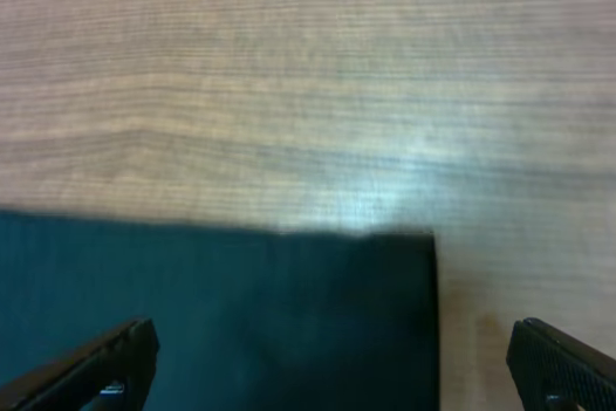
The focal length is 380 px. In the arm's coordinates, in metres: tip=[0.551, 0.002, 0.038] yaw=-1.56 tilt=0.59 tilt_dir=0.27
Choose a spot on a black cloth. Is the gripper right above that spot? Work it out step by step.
Black cloth: pixel (293, 315)
Where the gripper would land: (352, 313)
Offset right in the image ≈ -0.022 m
Offset up in the image ≈ -0.002 m
Image right, in the arm's axes = (cos(yaw), sin(yaw)) = (cos(-1.56), sin(-1.56)) = (0.011, -1.000)
Image up, in the arm's axes = (-sin(yaw), cos(yaw)) = (1.000, 0.011)
Move = offset right * image right + offset up * image up = -0.022 * (0.011, -1.000) + (-0.002) * (1.000, 0.011) = (-0.002, 0.022) m
Goal = tip + move = (0.551, 0.002) + (-0.002, 0.022) = (0.549, 0.024) m
Distance to move = sqrt((-0.002)^2 + 0.022^2) = 0.022 m
Lined up (within 0.02 m)? 0.022 >= 0.02, so no
